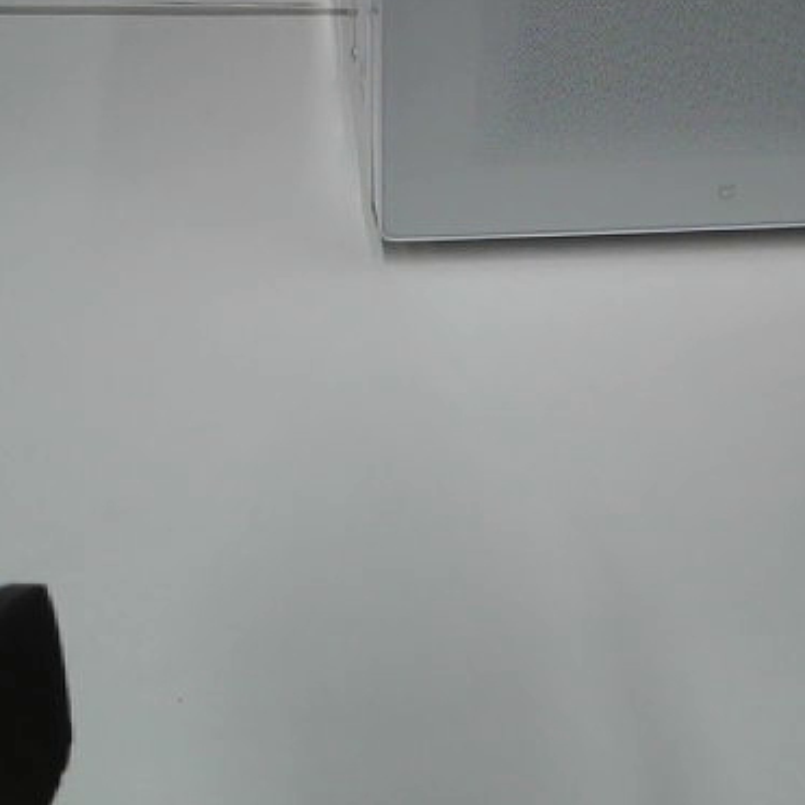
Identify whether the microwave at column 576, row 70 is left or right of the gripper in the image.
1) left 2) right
2)
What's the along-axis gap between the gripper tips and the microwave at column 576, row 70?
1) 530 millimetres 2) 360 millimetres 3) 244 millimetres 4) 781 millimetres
2)
